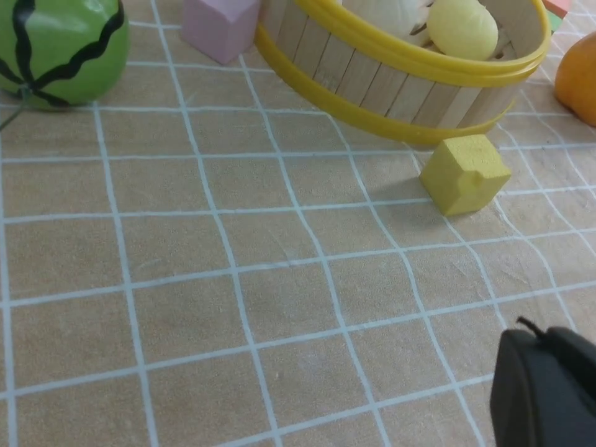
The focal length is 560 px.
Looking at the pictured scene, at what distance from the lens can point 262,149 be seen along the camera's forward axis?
33.4cm

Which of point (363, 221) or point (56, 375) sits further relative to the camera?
point (363, 221)

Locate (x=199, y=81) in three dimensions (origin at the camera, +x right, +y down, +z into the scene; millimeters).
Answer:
(-61, -89, 353)

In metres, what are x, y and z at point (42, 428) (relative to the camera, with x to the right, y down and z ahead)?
(-0.094, 0.076, 0.211)

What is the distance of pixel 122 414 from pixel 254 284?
8.3cm

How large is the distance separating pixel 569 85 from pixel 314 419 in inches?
14.13

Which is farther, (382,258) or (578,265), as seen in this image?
(578,265)

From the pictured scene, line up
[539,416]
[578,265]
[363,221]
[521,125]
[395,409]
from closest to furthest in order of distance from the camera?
[539,416] < [395,409] < [363,221] < [578,265] < [521,125]

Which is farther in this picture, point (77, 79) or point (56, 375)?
point (77, 79)

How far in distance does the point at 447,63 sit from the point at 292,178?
0.12m

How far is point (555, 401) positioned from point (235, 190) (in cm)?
23.7

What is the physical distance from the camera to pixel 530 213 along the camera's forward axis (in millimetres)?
374

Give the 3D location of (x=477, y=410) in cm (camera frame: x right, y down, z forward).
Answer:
(8.7, 9.1, 26.9)

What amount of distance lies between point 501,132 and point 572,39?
8.42 inches

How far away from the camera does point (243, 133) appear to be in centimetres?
33.6

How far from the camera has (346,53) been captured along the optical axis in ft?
1.12

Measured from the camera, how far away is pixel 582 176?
1.367ft

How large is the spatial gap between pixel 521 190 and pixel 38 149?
0.30 m

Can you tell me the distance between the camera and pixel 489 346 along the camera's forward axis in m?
0.29

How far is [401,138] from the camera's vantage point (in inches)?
14.79

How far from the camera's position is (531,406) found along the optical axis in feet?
0.29

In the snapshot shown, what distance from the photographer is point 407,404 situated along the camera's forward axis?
260 mm

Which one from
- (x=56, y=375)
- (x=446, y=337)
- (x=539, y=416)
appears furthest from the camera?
(x=446, y=337)
